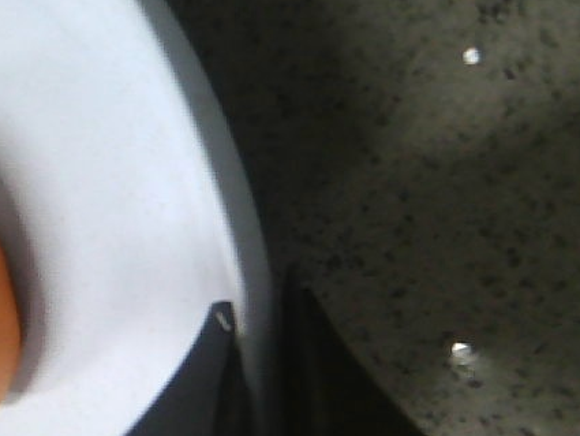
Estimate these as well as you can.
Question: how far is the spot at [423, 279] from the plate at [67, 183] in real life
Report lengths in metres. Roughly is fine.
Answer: 0.08 m.

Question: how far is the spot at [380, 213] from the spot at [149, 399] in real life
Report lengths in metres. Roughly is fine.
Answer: 0.06 m.

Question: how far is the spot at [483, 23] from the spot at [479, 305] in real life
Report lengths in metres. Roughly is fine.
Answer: 0.06 m.

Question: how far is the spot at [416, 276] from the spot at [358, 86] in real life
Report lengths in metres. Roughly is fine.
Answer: 0.04 m.

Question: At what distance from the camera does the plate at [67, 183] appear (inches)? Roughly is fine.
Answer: 6 in.

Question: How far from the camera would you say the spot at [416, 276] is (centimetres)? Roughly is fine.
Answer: 14 cm.

